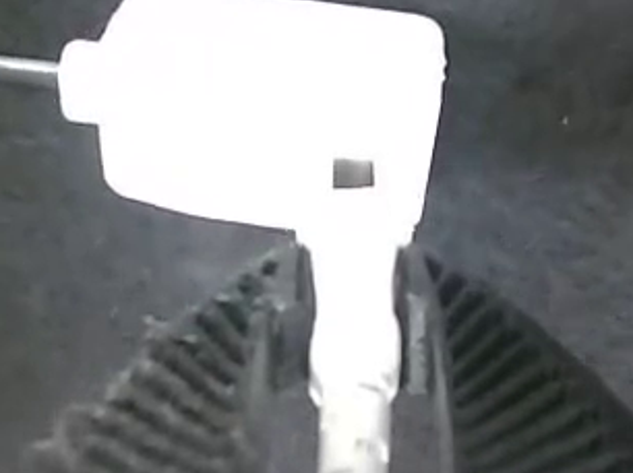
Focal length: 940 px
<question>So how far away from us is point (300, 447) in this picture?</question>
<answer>212 mm</answer>
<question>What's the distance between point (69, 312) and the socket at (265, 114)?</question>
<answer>79 mm</answer>
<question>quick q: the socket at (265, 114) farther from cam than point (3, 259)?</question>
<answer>nope</answer>
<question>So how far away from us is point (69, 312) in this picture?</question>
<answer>194 mm</answer>
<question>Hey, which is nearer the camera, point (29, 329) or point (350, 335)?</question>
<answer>point (350, 335)</answer>
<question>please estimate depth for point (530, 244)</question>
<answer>165 mm</answer>
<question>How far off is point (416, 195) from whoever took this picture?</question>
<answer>140 mm</answer>
